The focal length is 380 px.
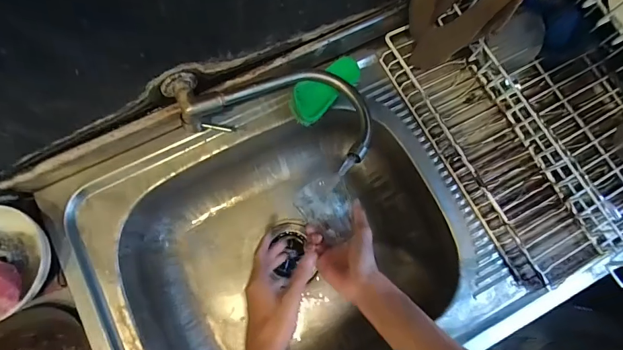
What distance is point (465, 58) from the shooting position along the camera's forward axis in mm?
612

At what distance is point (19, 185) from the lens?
19.28 inches

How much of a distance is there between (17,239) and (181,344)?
27.6cm

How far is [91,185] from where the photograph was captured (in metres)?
0.546

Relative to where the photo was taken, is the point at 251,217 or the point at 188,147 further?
the point at 251,217

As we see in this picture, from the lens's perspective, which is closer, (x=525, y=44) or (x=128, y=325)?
(x=128, y=325)

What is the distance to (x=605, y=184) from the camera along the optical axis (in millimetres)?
585

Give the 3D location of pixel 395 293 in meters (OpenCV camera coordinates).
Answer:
(0.100, 0.141, 0.452)

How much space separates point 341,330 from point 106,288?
359mm

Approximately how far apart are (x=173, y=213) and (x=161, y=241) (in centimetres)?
5.1

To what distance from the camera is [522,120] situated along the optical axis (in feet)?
1.912

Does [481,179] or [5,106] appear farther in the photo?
[481,179]

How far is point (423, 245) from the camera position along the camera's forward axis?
617mm

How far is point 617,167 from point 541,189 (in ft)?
0.398

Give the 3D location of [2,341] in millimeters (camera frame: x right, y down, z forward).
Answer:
(-428, 230, 527)

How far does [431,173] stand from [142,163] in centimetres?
44.2

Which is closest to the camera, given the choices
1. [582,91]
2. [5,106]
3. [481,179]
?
[5,106]

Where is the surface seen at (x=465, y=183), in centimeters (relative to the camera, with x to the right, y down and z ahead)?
(23.7, 1.3, 58.5)

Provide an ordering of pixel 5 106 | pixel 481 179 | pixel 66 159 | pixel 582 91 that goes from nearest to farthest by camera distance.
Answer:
pixel 5 106, pixel 66 159, pixel 481 179, pixel 582 91

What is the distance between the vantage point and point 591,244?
1.828ft

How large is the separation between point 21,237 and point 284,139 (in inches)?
16.44

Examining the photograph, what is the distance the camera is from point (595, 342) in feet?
2.909

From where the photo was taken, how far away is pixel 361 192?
27.31 inches
